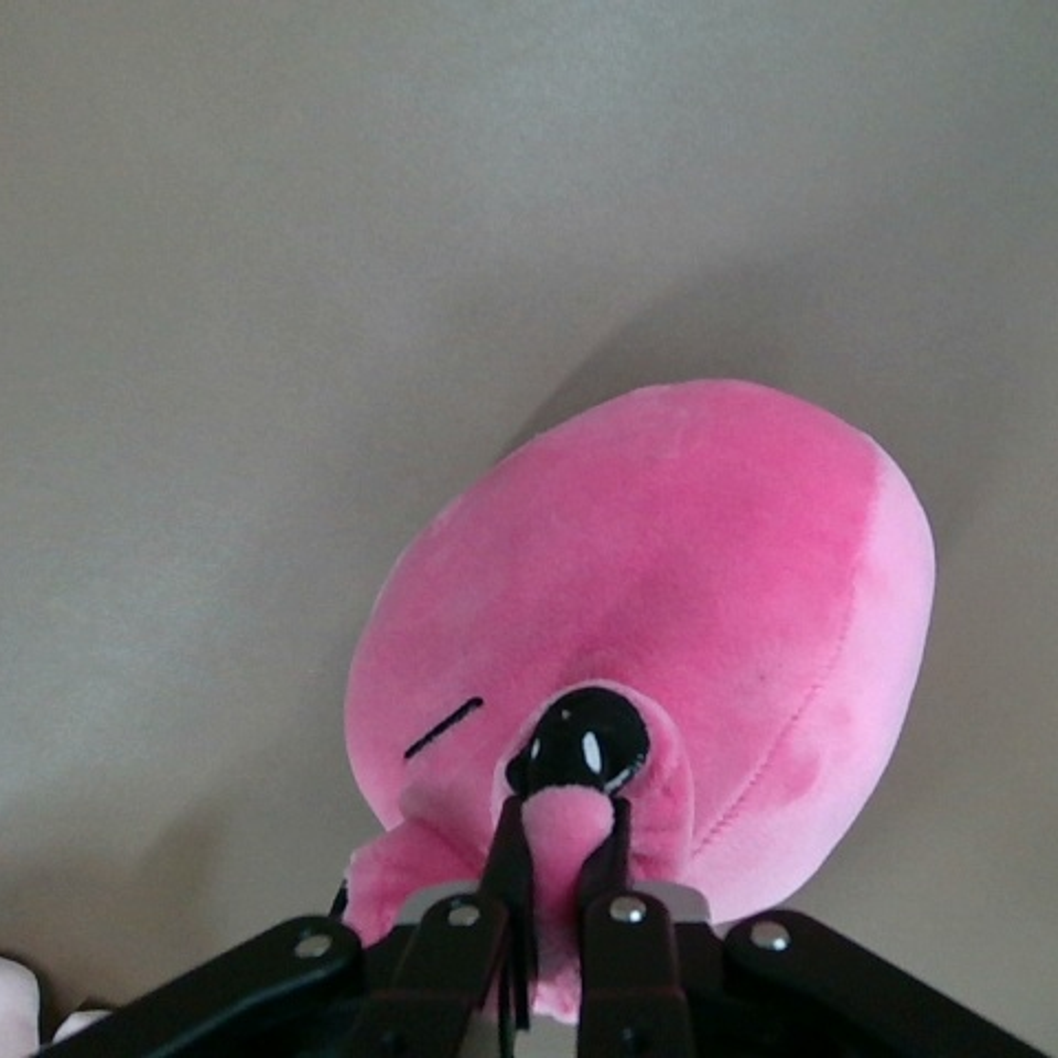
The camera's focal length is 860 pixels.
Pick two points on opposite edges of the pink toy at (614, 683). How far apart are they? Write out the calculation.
True size: about 12.9 cm
Opposite edges: (385, 591), (871, 788)
Size in pixels = sqrt((871 - 385)^2 + (788 - 591)^2) = 524 px
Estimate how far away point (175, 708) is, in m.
0.349
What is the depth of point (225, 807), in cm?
36.6
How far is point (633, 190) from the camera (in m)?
0.290
